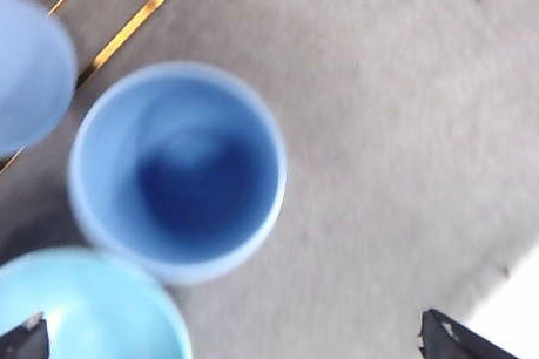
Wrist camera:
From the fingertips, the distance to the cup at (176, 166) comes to 19.8 cm.
